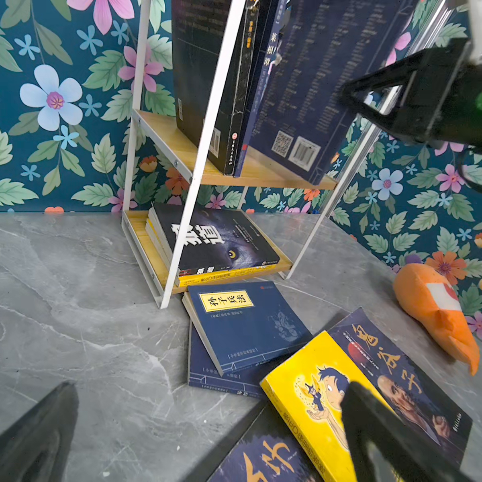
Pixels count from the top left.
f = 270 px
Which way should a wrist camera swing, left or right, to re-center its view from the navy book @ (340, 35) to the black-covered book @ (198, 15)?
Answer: left
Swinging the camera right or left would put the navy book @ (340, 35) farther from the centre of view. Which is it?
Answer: left
